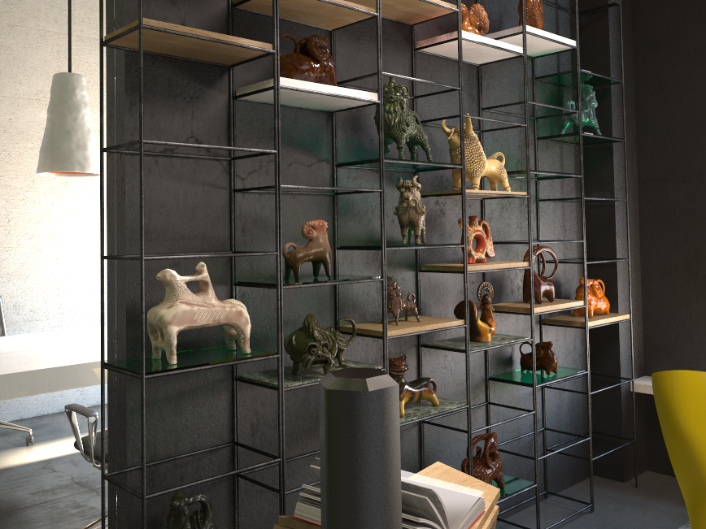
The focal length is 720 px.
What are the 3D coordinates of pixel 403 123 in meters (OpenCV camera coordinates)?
(0.20, -0.57, 2.87)

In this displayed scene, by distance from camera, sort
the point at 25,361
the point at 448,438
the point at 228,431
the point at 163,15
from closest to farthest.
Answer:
the point at 25,361 → the point at 163,15 → the point at 228,431 → the point at 448,438

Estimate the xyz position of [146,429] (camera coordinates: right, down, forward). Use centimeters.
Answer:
(-67, 53, 237)

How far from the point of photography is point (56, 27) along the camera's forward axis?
2.17 m

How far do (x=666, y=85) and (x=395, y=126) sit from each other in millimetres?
2202

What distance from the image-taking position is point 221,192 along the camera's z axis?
2537 mm

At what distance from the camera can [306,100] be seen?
2632 mm

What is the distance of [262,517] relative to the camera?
270 cm

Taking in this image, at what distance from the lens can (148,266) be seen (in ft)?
7.71

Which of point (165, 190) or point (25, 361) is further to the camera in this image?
point (165, 190)

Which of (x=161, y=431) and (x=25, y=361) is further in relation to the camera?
(x=161, y=431)

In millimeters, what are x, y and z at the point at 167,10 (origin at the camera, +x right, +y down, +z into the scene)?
(-630, -859, 2363)

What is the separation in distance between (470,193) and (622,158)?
1612 millimetres

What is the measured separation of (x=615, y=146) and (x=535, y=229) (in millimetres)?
766

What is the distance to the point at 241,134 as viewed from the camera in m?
2.59

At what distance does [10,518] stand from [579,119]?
3.08 metres

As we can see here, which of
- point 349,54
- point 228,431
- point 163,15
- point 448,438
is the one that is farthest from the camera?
point 448,438

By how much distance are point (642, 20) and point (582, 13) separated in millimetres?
393

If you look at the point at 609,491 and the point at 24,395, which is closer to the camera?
the point at 24,395

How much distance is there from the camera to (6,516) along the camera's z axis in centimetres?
214

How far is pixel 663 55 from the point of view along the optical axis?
4.21m

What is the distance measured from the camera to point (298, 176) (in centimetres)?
278

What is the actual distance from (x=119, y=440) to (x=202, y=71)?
1.26 meters
